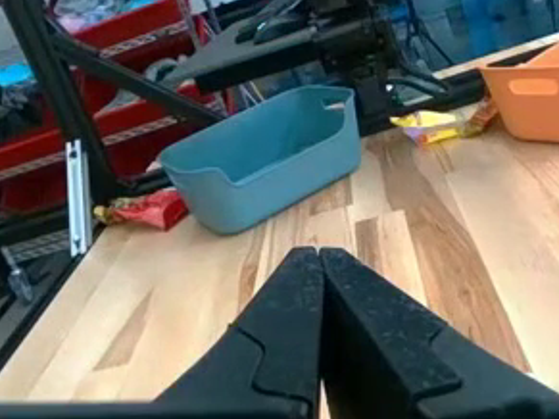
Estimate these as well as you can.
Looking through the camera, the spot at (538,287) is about 39 centimeters away.
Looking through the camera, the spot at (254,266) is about 54 centimeters away.
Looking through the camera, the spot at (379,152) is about 69 centimeters away.
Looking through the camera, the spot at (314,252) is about 10 centimeters away.
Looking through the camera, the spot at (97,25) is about 214 centimeters away.
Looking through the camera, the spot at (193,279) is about 56 centimeters away.
